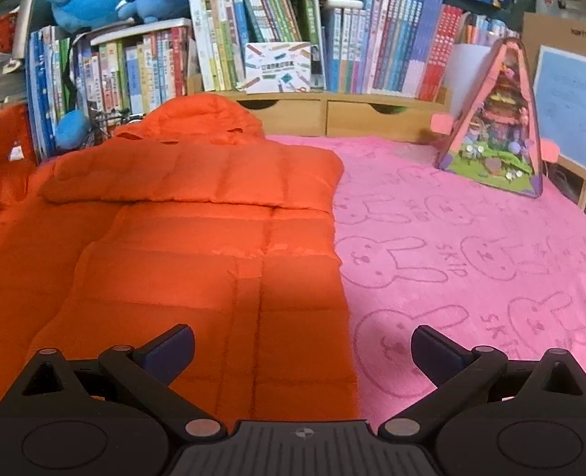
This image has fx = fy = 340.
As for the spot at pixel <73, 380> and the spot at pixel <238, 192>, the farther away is the spot at pixel <238, 192>.
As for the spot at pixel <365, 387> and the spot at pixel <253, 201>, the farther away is the spot at pixel <253, 201>.
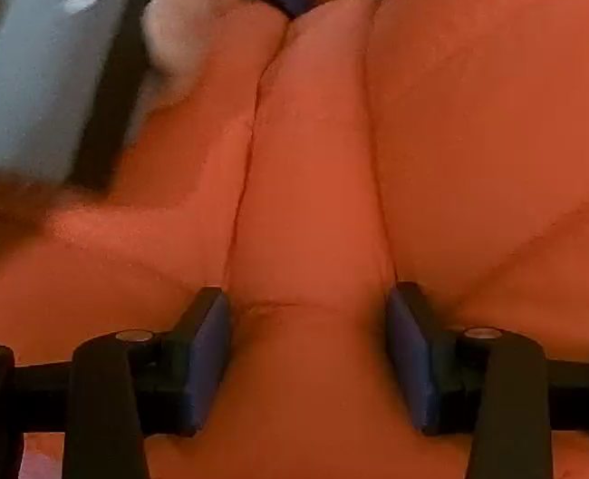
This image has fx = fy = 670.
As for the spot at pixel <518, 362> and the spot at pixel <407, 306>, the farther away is the spot at pixel <407, 306>.
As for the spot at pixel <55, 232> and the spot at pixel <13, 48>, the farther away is the spot at pixel <55, 232>.
